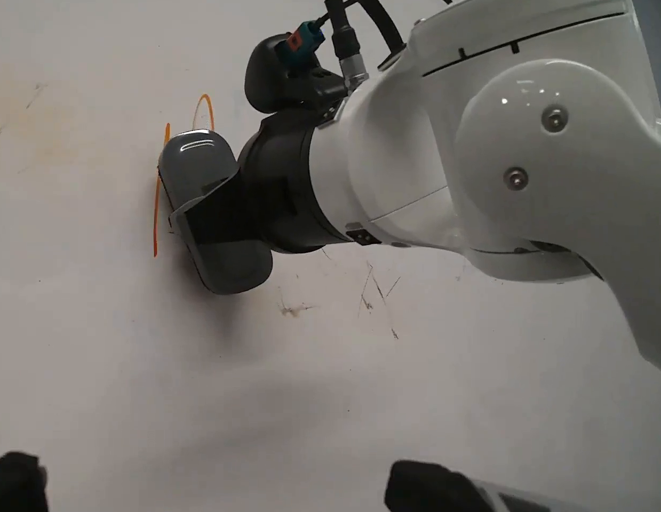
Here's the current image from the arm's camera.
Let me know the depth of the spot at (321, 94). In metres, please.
0.275 m
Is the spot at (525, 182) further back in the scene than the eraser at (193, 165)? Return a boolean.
false
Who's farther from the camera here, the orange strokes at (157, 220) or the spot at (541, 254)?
the orange strokes at (157, 220)
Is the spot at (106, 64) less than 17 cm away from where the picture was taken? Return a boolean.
false
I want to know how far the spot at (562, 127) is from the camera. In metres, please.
0.164 m
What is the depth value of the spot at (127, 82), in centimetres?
39.5 cm
